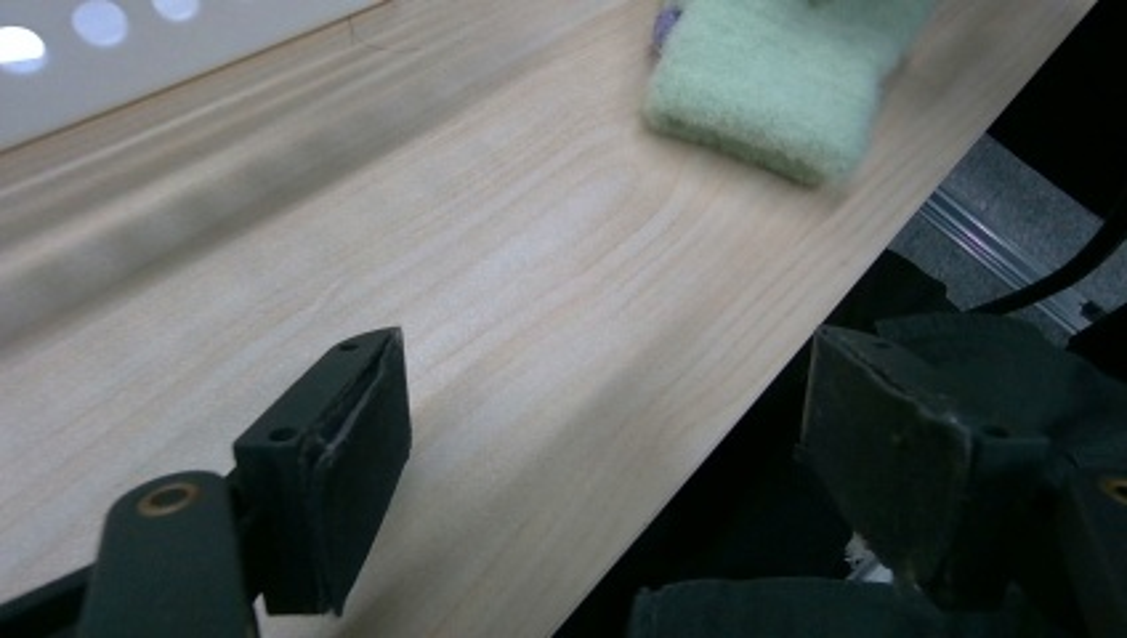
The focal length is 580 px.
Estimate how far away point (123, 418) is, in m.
0.103
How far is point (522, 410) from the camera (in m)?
0.119
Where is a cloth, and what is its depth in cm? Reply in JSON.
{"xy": [772, 70], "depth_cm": 15.6}
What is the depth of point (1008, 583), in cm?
6.6
